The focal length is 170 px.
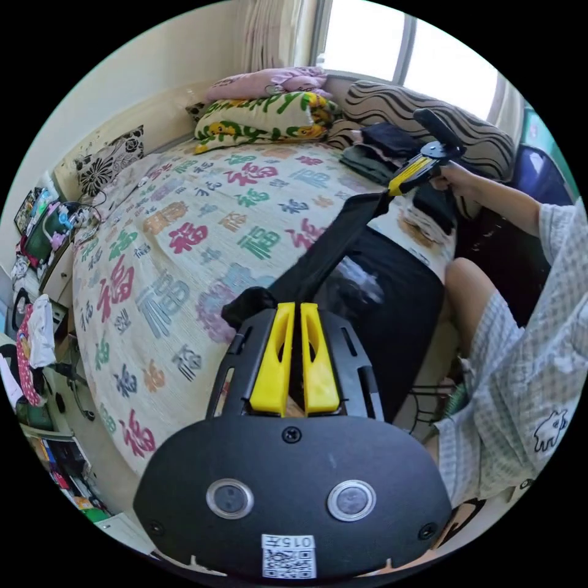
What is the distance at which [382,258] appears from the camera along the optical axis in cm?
43.1

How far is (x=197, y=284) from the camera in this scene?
374 millimetres

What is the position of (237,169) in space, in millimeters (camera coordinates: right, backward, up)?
(-259, -610, 580)

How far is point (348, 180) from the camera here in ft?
1.993

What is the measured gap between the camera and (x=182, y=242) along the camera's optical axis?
426 mm

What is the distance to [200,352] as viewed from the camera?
312 mm

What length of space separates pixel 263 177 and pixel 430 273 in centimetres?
68.4

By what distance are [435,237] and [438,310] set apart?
0.291 meters

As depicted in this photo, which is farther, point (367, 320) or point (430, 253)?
point (430, 253)

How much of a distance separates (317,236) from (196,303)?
35.2 cm

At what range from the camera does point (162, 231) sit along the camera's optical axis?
0.438 meters

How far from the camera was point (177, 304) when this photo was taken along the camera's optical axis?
35.2 centimetres

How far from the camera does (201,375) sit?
29.3 centimetres

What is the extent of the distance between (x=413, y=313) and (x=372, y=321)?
0.126 meters

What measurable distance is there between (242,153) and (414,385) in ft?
3.962

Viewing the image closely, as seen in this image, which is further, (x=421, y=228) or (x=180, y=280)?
(x=421, y=228)

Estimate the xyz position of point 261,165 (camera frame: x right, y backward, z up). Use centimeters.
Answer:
(-15.6, -63.0, 61.0)

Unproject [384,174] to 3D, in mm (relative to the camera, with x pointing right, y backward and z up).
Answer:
(410, -600, 575)

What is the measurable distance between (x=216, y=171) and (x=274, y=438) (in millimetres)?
919

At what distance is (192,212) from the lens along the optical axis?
483mm

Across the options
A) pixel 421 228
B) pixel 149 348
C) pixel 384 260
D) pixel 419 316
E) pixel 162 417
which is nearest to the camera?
pixel 162 417

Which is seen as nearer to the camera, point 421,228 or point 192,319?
point 192,319

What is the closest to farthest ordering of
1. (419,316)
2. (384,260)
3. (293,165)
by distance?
(419,316) < (384,260) < (293,165)
